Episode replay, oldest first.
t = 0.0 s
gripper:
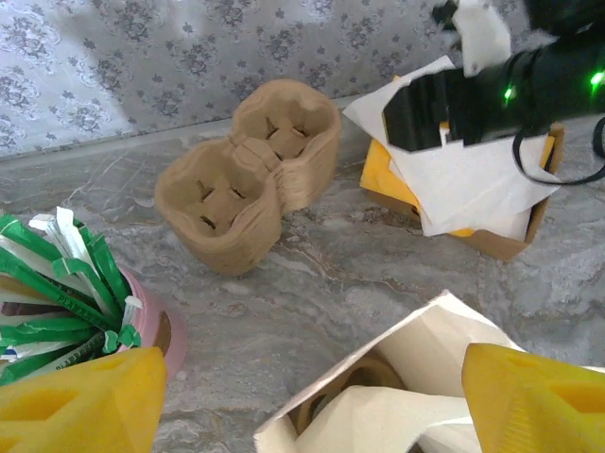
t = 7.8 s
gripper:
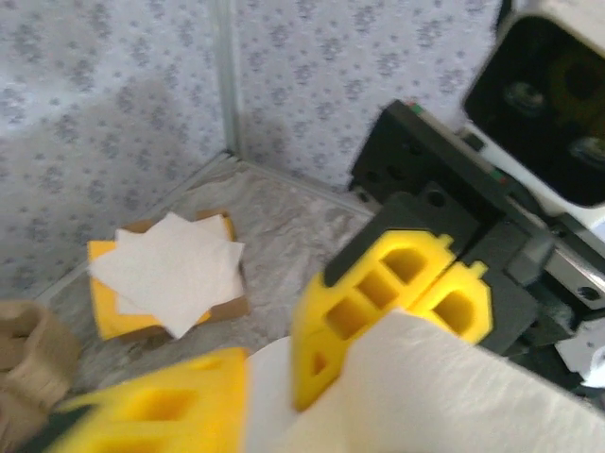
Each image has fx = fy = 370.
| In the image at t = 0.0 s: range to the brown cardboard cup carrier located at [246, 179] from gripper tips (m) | 0.312 |
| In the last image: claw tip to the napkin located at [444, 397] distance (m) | 0.039 |
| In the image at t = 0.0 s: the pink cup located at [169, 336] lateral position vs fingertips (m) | left 0.139 |
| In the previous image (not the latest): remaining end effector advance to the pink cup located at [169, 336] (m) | 0.209 |
